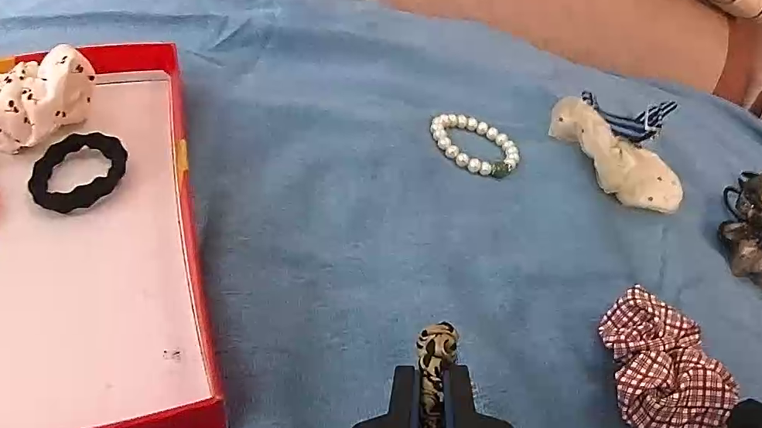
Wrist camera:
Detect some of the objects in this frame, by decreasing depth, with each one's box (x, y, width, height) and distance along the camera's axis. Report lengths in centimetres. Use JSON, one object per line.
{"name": "cream fabric scrunchie", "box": [548, 97, 135, 116], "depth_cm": 34.5}
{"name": "white pearl bracelet", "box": [430, 114, 90, 64], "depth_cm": 33.6}
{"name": "black hair tie", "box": [28, 133, 100, 81], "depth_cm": 20.8}

